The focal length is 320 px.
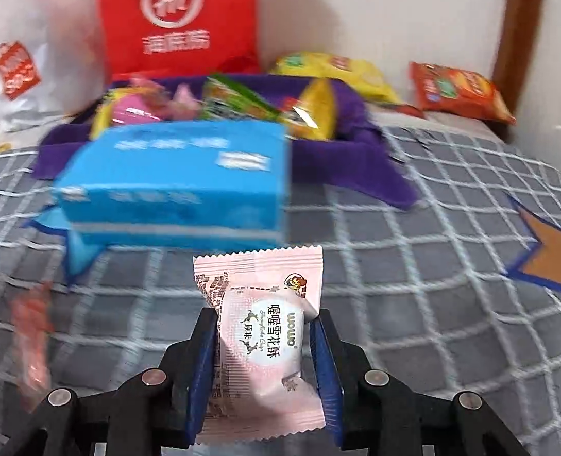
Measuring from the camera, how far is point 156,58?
0.39 m

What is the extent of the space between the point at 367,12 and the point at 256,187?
1.501 ft

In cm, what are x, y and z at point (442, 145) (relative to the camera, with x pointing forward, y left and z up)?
(33.1, -19.2, 9.8)

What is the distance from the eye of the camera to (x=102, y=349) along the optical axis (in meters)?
0.15

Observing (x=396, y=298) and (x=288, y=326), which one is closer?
(x=288, y=326)

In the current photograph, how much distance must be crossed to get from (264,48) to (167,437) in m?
0.55

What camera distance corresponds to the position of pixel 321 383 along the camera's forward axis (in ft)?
0.29

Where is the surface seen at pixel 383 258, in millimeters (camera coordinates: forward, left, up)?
(205, -69, -20)

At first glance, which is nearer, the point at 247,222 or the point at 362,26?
the point at 247,222

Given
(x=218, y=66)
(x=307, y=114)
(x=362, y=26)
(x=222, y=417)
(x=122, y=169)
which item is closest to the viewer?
(x=222, y=417)

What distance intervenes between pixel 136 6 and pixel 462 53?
55.9cm

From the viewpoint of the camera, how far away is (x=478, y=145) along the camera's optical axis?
340mm

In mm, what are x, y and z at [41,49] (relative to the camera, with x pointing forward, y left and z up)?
(311, 346, 268)

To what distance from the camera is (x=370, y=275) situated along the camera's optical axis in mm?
194

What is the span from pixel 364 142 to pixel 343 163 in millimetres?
27

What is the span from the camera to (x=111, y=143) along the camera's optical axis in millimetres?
199

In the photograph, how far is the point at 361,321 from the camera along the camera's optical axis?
0.17 meters

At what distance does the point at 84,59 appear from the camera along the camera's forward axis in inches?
14.71

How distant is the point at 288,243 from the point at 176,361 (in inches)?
5.55

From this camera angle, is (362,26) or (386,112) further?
(362,26)

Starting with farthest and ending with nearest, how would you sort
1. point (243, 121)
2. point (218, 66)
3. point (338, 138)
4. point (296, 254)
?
point (218, 66), point (338, 138), point (243, 121), point (296, 254)

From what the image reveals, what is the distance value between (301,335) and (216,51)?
16.10 inches

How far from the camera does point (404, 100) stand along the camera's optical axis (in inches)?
18.34
